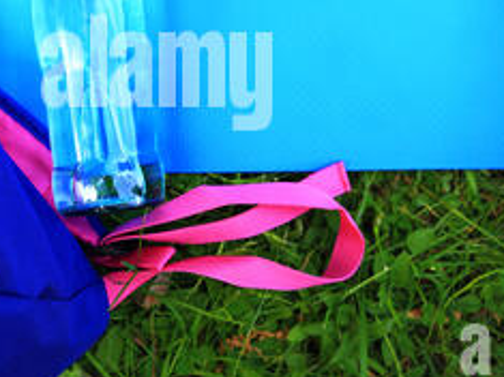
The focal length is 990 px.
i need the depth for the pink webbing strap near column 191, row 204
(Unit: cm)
Approx. 58.5 cm.
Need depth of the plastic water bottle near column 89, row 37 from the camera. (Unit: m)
Approx. 0.582 m.
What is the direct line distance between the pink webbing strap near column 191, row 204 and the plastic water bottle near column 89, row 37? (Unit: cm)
Approx. 11.6 cm.
